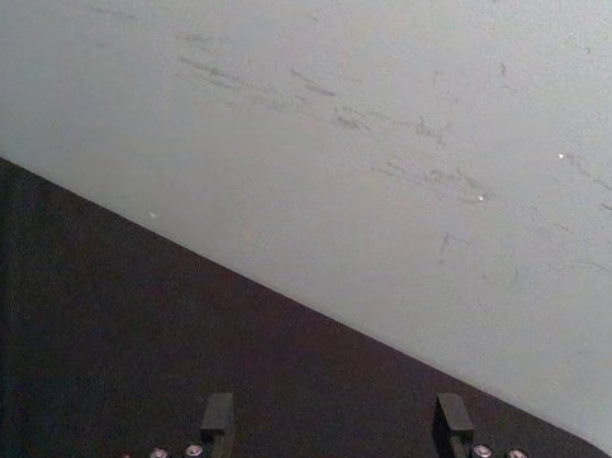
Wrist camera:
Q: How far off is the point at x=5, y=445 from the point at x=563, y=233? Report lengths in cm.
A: 38.9
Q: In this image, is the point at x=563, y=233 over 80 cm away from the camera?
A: no
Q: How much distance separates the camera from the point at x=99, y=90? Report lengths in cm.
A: 45.4
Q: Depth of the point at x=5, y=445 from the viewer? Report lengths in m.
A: 0.255
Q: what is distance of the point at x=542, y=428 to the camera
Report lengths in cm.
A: 40.2
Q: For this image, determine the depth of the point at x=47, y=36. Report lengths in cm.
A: 45.2
